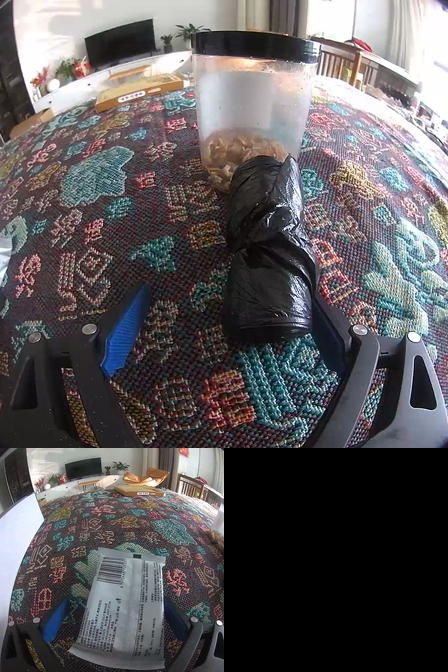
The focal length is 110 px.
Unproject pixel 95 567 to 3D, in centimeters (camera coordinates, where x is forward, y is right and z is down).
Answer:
(14.3, -2.3, 1.0)

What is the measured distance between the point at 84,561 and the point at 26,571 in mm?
115

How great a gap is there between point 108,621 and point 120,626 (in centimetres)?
1.1

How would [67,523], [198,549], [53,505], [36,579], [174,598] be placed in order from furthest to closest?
[53,505], [67,523], [198,549], [36,579], [174,598]

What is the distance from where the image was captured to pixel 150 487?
1.291ft

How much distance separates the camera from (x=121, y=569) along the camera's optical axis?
108 mm

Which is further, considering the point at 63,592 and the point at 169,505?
the point at 169,505

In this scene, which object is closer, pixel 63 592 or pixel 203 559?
pixel 63 592

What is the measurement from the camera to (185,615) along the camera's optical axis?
0.203 ft

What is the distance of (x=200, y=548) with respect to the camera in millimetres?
161

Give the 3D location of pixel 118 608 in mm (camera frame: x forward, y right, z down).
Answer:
(83, 5, 41)

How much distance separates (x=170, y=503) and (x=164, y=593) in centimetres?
34.5

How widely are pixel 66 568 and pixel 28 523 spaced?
0.169 m

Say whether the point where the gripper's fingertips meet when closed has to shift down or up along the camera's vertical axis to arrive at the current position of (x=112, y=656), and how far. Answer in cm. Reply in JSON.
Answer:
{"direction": "down", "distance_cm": 3.1}

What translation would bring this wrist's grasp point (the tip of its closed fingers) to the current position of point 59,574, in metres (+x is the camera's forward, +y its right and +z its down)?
(0.009, -0.078, -0.023)

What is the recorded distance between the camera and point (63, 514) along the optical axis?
0.885 ft

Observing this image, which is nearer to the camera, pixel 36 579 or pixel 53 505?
pixel 36 579

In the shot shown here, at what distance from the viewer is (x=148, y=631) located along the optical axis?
68 mm

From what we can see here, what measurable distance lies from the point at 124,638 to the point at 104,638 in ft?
0.052

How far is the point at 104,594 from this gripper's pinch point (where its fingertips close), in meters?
0.039

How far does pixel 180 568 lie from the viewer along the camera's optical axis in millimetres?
134

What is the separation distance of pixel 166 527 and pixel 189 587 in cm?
14.1

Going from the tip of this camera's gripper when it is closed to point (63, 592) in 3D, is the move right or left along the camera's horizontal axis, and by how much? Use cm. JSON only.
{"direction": "left", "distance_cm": 6.4}

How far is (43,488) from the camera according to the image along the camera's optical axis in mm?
1841

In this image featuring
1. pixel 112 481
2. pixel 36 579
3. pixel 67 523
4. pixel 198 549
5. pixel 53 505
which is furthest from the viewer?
pixel 112 481

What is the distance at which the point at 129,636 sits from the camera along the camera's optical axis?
0.067 metres

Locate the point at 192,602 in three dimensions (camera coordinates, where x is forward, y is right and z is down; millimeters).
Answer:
(101, 104, 53)
